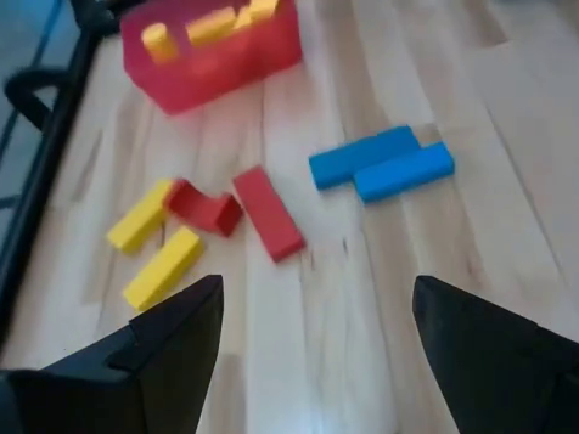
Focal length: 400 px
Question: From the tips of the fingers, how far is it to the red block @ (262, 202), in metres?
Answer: About 0.228 m.

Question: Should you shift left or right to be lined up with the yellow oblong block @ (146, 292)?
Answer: Left.

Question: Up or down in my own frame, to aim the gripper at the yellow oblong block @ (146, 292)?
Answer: Down.

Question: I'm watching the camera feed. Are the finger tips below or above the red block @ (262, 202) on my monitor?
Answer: Below.

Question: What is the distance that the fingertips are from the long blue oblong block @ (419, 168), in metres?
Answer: About 0.230 m.

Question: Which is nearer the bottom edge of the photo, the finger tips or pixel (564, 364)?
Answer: Pixel (564, 364).

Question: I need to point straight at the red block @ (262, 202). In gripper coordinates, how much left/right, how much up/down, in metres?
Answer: Left by 0.029 m / down by 0.042 m.

